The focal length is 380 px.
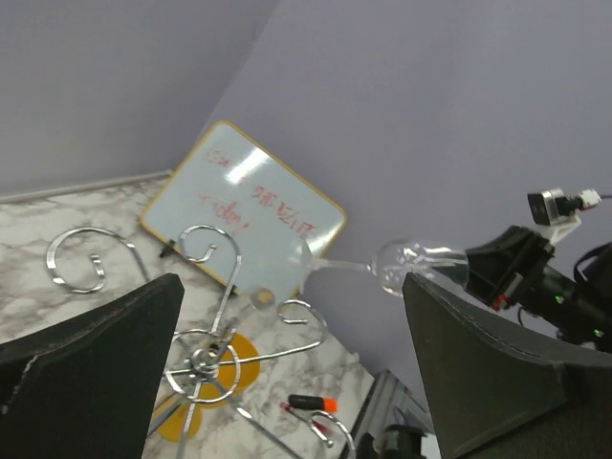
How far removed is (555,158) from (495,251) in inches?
14.18

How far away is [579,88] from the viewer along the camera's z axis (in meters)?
0.614

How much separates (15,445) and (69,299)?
59.9cm

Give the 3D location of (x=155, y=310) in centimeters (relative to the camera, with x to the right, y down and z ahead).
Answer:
(-5.1, 2.5, 12.4)

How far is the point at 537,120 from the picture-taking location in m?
0.652

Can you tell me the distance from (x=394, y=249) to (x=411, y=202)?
406mm

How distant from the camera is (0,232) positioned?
1.904 feet

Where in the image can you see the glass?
(402,265)

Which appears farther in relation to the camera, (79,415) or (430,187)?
(430,187)

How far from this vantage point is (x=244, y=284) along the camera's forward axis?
0.775m

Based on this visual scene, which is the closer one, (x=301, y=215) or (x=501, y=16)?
(x=501, y=16)

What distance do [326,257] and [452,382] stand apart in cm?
80.9

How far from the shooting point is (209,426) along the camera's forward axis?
569 mm

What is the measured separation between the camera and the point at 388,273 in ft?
1.342

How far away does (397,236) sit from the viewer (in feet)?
2.722

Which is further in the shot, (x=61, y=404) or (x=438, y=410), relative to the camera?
(x=438, y=410)

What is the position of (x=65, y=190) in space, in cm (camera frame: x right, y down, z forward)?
(-47.0, -8.4, 71.5)

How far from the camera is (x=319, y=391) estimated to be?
754 millimetres
